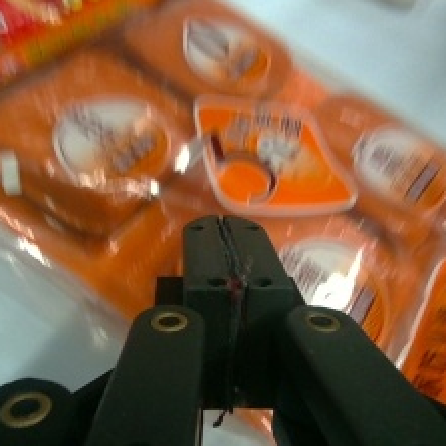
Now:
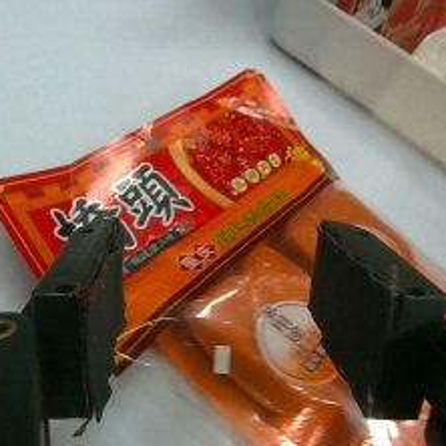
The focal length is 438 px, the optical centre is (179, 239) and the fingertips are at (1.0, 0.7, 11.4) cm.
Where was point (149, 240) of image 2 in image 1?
out of view
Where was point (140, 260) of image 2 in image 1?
out of view
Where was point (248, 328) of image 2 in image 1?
[46, 137]
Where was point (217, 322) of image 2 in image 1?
[8, 134]
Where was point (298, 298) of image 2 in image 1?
[122, 94]
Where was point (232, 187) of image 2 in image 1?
[62, 5]
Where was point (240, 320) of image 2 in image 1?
[37, 129]
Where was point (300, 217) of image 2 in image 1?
[144, 24]
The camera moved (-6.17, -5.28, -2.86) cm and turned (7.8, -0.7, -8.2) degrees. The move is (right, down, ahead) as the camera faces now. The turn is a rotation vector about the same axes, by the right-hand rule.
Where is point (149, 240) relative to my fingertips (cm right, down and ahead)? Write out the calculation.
In image 1: out of view, so can't triangulate
Estimated depth: about 19.3 cm
Right of the camera = (x - centre x) * depth / focal length = (149 - 179) * 19.3 / 438 = -1.3 cm
Down from the camera = (y - centre y) * depth / focal length = (240 - 239) * 19.3 / 438 = 0.0 cm
Offset = (right, down, depth) - fingertips = (-1.3, 0.0, 19.3) - (1.0, 0.7, 11.4) = (-2.3, -0.7, 7.9) cm
Would the fingertips close on that exact spot? no
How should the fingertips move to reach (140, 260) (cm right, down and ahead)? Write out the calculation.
In image 1: out of view, so can't triangulate
Estimated depth: about 18.6 cm
Right of the camera = (x - centre x) * depth / focal length = (140 - 179) * 18.6 / 438 = -1.7 cm
Down from the camera = (y - centre y) * depth / focal length = (260 - 239) * 18.6 / 438 = 0.9 cm
Offset = (right, down, depth) - fingertips = (-1.7, 0.9, 18.6) - (1.0, 0.7, 11.4) = (-2.7, 0.2, 7.2) cm
Would the fingertips close on that exact spot? no
